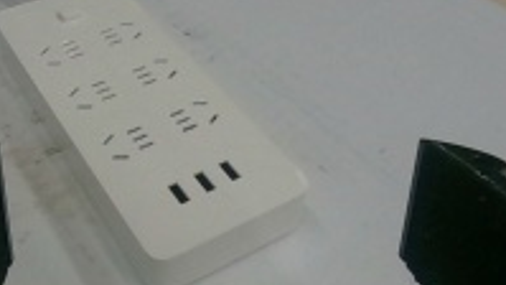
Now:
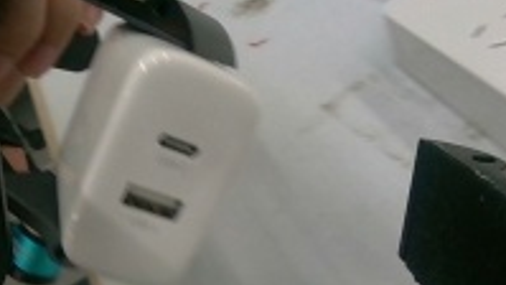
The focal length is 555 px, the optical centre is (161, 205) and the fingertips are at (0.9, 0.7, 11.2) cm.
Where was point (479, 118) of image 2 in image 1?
[38, 109]
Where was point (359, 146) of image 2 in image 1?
out of view
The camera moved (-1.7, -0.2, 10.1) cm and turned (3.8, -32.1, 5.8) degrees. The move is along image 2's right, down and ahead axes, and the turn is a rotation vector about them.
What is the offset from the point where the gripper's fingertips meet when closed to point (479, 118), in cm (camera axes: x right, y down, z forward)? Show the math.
Same point in image 1: (38, 109)
Lens distortion: small
Without the rotation = (38, 109) rotated by (-3.8, 32.1, -5.8) degrees = (350, 142)
Parallax in x = 350 - 479 = -129 px
Pixels from centre = 350 - 161 = 189 px
Depth = (focal length * move right - pixels from centre * move ahead) / parallax = (555 * (-1.7) - 189 * 10.1) / (-129) = (-943.5 - 1908.9) / (-129) = -2852.4 / (-129) = 22.1 cm
Right of the camera = (x - centre x) * depth / focal length = (479 - 161) * 22.1 / 555 = 12.7 cm
Down from the camera = (y - centre y) * depth / focal length = (118 - 205) * 22.1 / 555 = -3.5 cm
Offset = (right, down, depth) - fingertips = (12.7, -3.5, 22.1) - (0.9, 0.7, 11.2) = (11.8, -4.2, 10.9) cm
Between the fingers? no
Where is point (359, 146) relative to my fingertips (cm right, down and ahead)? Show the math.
Same point in image 1: out of view, so can't triangulate
Estimated depth ≈ 24.6 cm
Right of the camera = (x - centre x) * depth / focal length = (359 - 161) * 24.6 / 555 = 8.8 cm
Down from the camera = (y - centre y) * depth / focal length = (146 - 205) * 24.6 / 555 = -2.6 cm
Offset = (right, down, depth) - fingertips = (8.8, -2.6, 24.6) - (0.9, 0.7, 11.2) = (7.9, -3.3, 13.4) cm
Between the fingers? no
